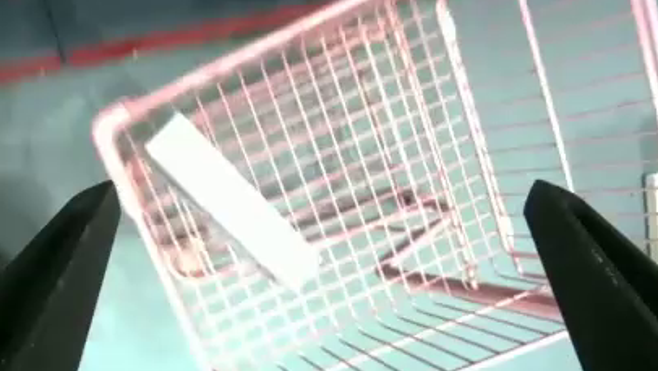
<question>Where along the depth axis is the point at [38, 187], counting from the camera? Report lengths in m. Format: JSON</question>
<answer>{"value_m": 0.954}</answer>
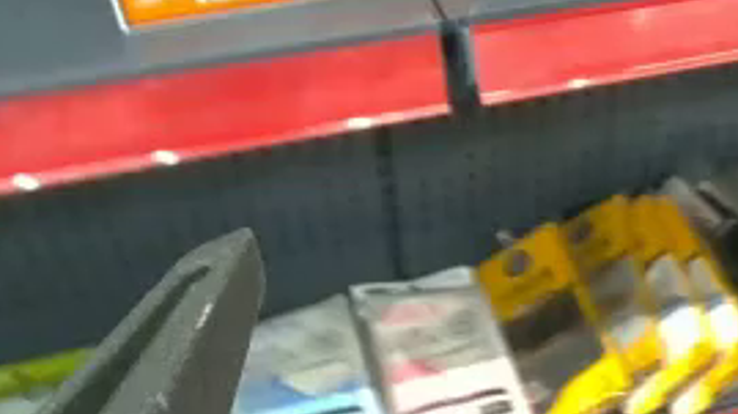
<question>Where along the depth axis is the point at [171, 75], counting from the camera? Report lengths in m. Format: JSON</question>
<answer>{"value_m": 0.461}</answer>
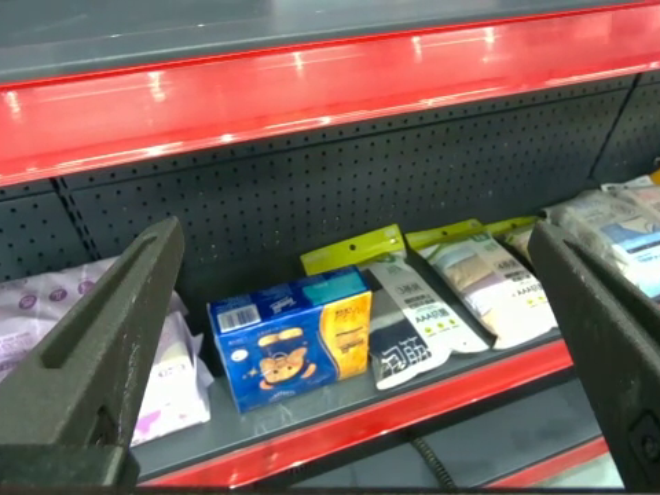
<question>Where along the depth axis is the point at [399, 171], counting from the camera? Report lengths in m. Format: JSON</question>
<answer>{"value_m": 0.666}</answer>
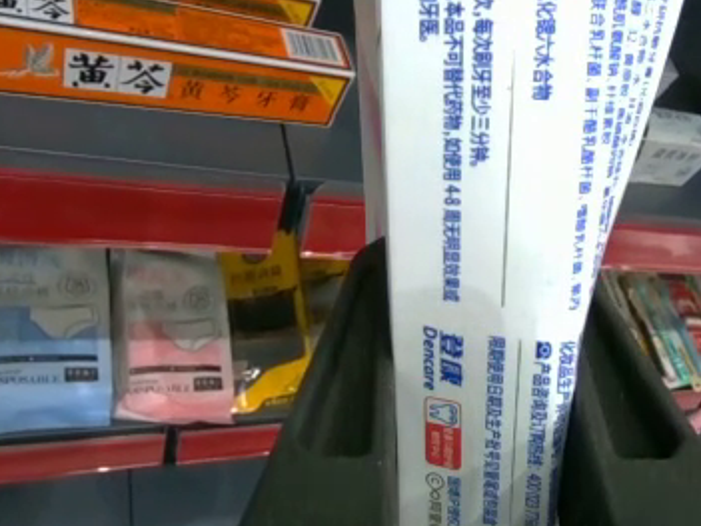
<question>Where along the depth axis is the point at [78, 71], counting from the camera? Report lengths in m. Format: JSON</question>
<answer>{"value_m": 0.343}</answer>
